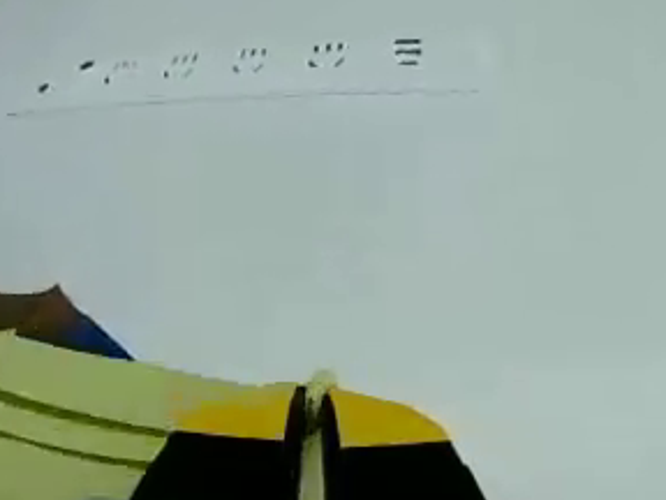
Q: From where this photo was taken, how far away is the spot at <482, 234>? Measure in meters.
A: 0.168m.
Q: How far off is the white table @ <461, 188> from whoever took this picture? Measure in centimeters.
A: 18.1cm.
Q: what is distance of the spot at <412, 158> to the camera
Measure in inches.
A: 7.6in.
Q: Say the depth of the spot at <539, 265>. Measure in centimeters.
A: 15.8cm.
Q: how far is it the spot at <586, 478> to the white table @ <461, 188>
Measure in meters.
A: 0.114m.
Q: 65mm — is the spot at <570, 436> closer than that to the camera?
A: No.
